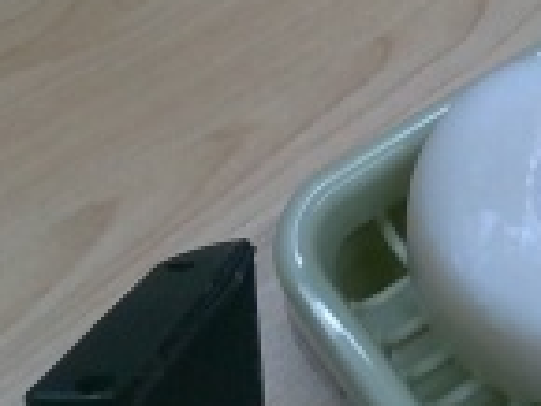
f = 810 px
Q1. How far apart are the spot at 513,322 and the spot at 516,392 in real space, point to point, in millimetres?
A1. 17mm.

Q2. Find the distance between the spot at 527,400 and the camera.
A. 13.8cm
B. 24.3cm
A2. A

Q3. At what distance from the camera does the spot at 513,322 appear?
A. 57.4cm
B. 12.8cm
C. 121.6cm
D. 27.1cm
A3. B

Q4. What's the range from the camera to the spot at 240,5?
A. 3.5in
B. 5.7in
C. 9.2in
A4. C

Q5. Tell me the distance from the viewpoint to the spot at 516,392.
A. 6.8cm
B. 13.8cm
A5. B

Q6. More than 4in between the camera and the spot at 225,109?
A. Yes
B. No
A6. A

